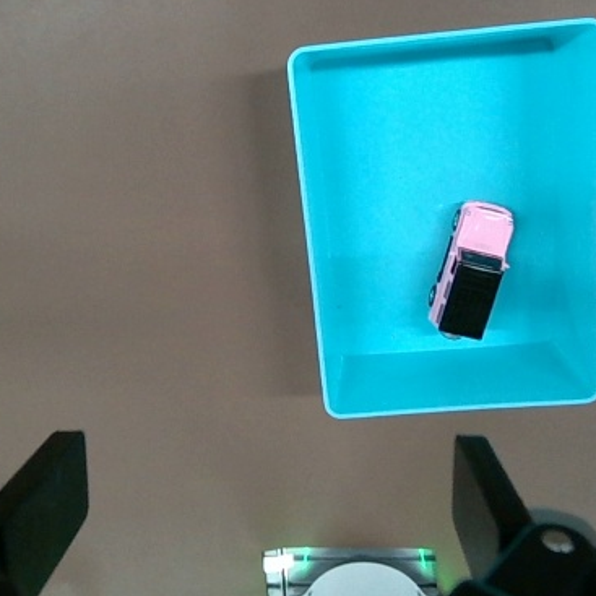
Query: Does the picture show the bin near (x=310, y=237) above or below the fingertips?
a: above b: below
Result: a
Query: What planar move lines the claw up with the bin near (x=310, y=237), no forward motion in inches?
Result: right by 0.4 inches / up by 0.3 inches
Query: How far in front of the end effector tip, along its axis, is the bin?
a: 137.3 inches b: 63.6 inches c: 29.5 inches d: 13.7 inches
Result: d
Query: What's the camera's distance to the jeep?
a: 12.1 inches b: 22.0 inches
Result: b
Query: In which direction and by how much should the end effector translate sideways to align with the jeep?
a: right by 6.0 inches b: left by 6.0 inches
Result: a
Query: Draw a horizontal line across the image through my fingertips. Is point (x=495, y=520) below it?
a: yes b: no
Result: a
